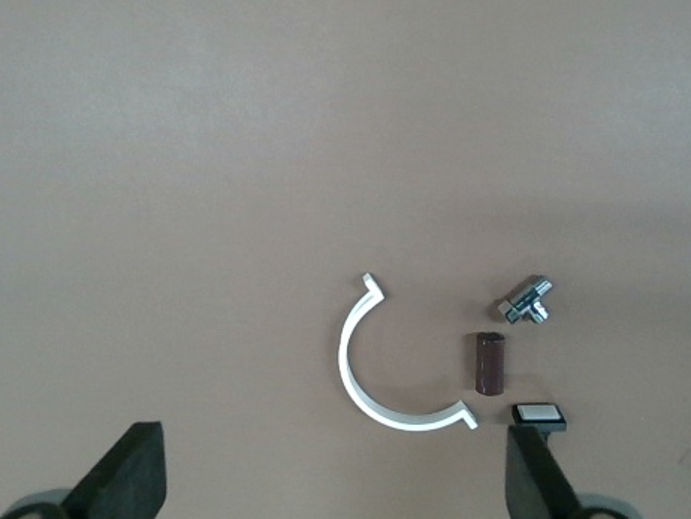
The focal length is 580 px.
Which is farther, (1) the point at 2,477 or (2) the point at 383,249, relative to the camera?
(1) the point at 2,477

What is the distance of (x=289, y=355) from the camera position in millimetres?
632

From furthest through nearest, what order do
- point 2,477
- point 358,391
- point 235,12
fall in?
point 2,477 > point 358,391 > point 235,12

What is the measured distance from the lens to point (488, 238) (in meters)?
0.599

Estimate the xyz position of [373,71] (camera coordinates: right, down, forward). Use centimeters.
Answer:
(2.8, -18.8, 57.2)

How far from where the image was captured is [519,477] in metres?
0.148

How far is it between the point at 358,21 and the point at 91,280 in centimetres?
38.6

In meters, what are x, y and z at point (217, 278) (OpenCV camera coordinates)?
(-0.134, 0.020, 0.620)

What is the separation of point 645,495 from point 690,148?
0.389 m

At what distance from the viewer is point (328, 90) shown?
1.895ft

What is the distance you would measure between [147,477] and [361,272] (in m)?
0.472

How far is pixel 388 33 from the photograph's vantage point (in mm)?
564

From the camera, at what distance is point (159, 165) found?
23.58 inches

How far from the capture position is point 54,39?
579 mm

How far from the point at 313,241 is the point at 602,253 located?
0.303m

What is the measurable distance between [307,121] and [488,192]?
0.198 m

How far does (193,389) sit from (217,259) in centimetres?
14.8

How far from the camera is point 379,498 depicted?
66.0cm

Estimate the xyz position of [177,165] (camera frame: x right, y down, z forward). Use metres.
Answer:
(-0.172, -0.097, 0.598)

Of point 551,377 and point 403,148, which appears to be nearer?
point 403,148

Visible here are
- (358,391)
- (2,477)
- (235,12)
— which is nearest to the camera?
(235,12)

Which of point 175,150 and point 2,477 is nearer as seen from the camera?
point 175,150

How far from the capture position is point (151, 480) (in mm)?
149
